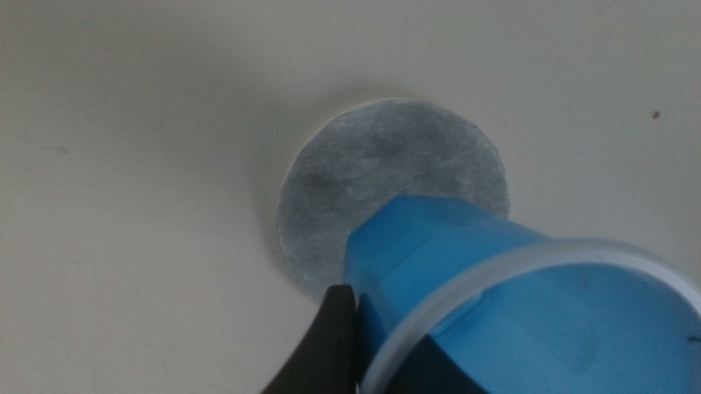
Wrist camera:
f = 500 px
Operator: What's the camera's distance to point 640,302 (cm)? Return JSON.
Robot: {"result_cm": 19.9}
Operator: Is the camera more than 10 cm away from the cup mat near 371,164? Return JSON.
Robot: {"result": true}
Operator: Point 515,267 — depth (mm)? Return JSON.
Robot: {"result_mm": 179}
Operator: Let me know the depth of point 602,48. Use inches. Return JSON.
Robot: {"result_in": 7.8}
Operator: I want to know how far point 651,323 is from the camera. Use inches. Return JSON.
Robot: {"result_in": 7.6}
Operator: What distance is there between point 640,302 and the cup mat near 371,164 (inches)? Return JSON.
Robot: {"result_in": 4.8}
